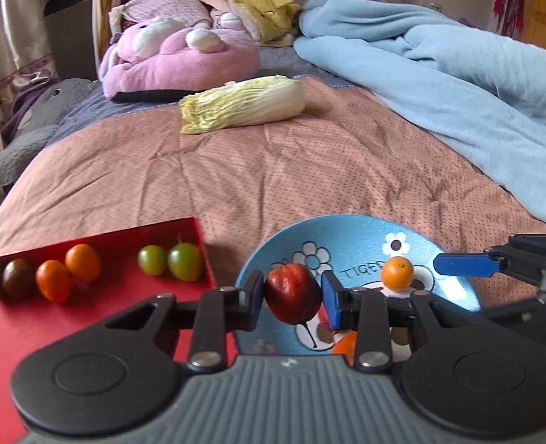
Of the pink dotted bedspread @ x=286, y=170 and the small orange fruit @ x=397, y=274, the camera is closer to the small orange fruit.
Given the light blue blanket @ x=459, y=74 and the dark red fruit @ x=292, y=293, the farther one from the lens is the light blue blanket.
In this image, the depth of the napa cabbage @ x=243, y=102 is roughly 41.8 cm.
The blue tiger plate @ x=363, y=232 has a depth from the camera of 27.2 cm.
